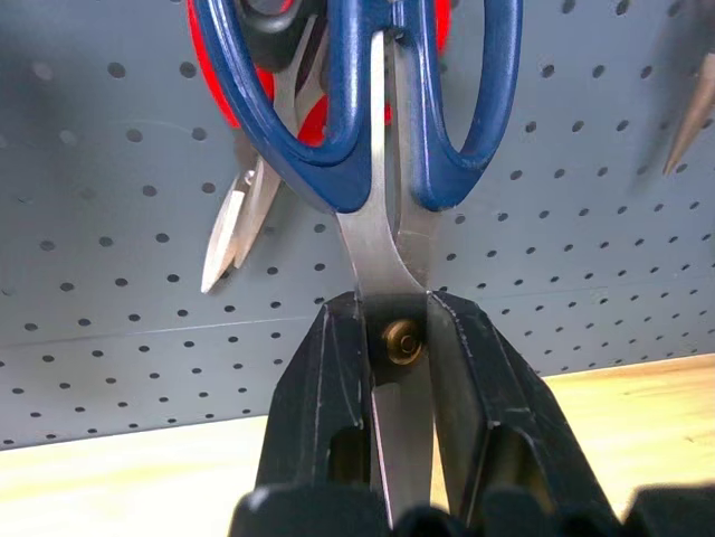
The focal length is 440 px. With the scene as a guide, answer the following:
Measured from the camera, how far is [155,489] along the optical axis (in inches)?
10.66

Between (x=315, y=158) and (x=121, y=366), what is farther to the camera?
(x=121, y=366)

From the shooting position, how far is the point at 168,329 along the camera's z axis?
0.252 m

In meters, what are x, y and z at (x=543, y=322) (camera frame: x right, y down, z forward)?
(0.129, 0.036, 0.306)

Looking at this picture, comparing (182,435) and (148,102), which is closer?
(148,102)

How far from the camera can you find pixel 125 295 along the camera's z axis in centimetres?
23.0

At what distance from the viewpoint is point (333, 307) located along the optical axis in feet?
0.304

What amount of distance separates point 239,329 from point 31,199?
0.395 feet

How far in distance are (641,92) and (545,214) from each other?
72 mm

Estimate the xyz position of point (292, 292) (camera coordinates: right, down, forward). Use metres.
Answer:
(-0.036, 0.012, 0.246)

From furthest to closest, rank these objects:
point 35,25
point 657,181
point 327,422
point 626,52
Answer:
point 657,181, point 626,52, point 35,25, point 327,422

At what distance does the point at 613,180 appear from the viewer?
0.775ft

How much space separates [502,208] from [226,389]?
204 millimetres

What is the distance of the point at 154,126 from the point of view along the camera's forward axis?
180 mm

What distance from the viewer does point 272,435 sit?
6.4cm

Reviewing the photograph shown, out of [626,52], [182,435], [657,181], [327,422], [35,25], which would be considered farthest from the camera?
[182,435]

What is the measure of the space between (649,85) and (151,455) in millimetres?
350

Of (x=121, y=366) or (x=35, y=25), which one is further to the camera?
(x=121, y=366)

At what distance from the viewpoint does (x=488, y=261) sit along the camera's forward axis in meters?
0.259

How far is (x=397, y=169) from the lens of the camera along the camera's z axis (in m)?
0.094

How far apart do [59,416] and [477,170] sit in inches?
12.11

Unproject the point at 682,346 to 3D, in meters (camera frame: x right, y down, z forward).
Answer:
(0.266, 0.062, 0.358)

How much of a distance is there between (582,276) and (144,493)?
1.005 feet
